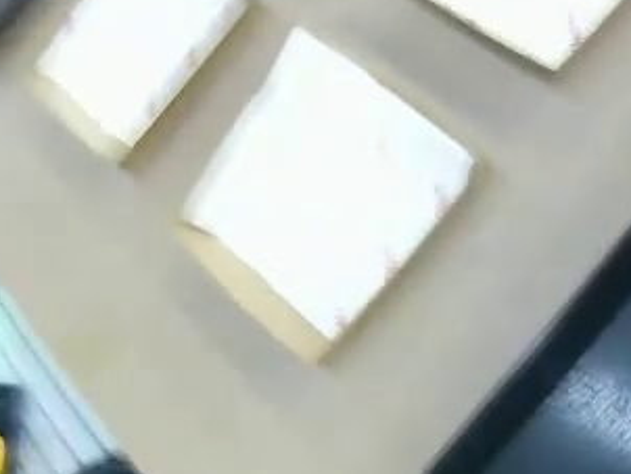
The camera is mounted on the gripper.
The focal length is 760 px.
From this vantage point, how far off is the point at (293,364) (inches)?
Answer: 16.7 in
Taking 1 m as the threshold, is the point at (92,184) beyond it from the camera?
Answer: nope
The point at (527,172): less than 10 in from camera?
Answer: nope
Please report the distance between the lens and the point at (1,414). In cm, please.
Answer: 68.5 cm
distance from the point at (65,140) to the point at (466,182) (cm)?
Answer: 30.4 cm
